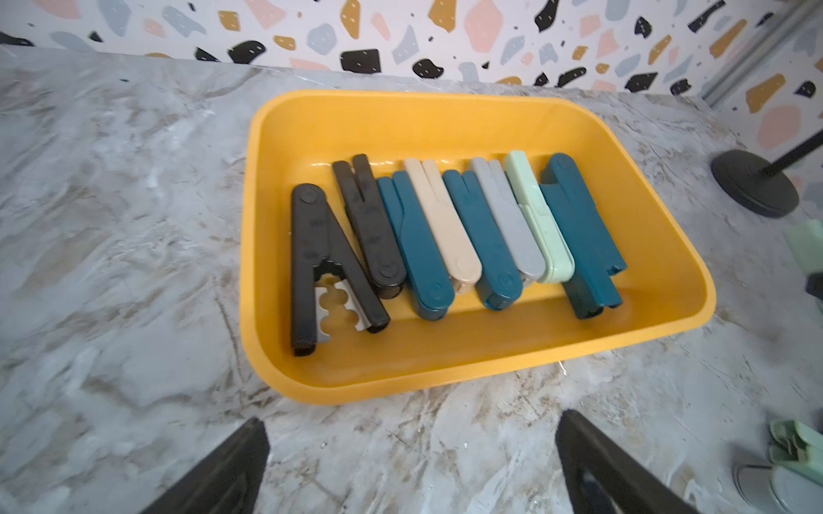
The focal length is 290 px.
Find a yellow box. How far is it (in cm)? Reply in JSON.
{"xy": [313, 129], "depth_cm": 26.6}
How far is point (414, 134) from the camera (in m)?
0.295
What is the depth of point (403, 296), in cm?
25.1
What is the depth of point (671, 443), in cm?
23.7
